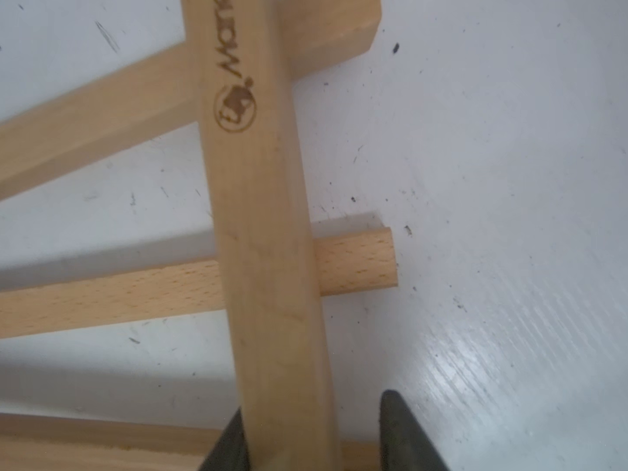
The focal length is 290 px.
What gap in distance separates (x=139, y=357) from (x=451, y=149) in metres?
0.142

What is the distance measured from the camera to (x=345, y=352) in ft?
0.361

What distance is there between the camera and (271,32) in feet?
0.244

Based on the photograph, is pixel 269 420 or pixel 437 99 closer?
pixel 269 420

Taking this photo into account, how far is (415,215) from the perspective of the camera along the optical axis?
10.6 centimetres

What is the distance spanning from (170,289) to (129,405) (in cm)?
5.8

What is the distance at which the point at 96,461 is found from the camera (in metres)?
0.095

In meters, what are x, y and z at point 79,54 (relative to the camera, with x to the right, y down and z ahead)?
(-0.098, -0.071, 0.117)

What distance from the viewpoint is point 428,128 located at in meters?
0.105

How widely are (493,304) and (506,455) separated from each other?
50mm

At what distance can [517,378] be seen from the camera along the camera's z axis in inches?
4.12

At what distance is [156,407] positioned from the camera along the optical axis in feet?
0.382

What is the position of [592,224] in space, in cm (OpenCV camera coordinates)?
(9.0, -0.3, 10.1)

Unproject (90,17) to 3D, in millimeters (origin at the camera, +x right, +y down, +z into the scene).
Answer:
(-93, -84, 117)

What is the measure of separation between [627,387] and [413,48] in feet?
0.417

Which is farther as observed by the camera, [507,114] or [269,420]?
[507,114]

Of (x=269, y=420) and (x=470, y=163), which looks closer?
(x=269, y=420)

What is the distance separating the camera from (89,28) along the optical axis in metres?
0.117

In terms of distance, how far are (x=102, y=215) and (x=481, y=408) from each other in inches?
6.33

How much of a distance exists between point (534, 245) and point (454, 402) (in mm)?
58

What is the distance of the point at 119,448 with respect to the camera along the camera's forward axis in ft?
0.310
